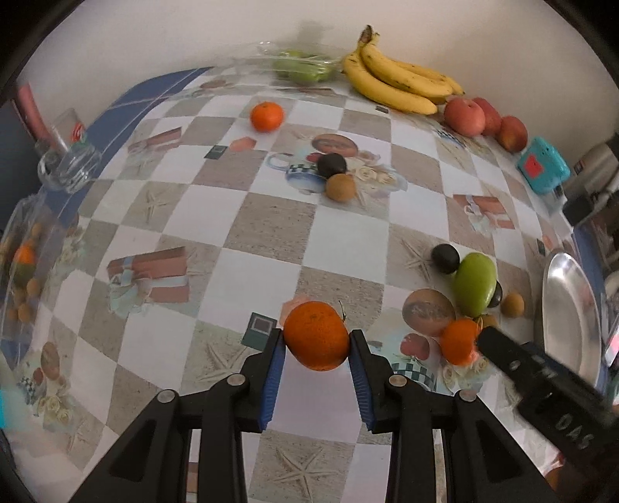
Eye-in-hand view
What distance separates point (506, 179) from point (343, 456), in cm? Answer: 41.8
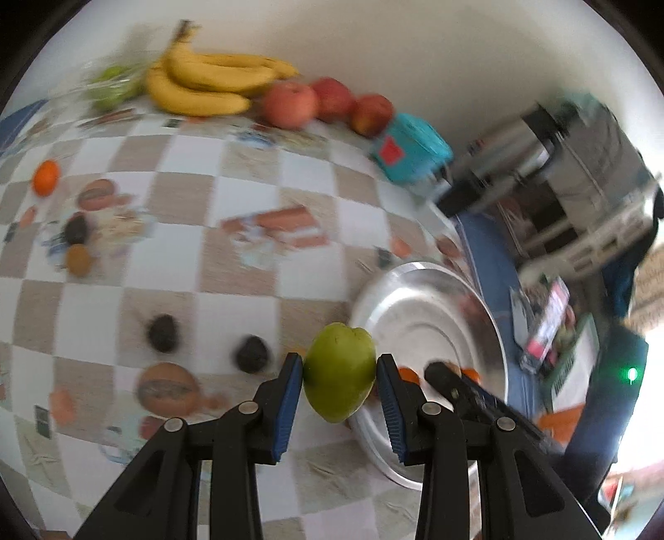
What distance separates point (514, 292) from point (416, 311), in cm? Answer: 28.5
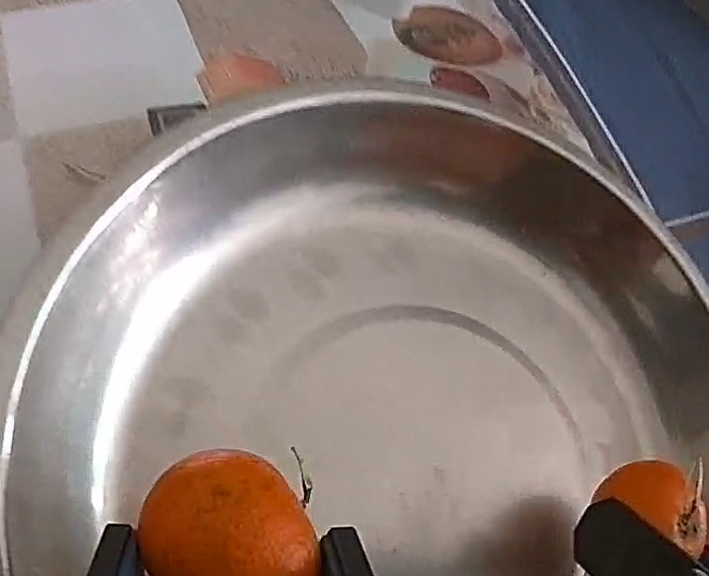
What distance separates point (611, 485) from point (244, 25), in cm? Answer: 19.9
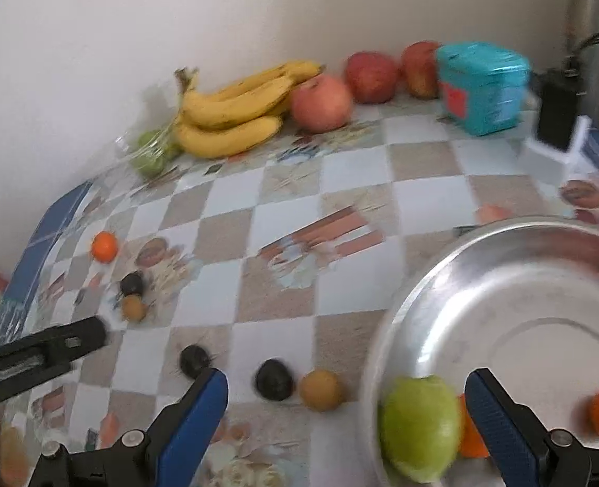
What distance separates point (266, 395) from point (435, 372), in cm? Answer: 10.5
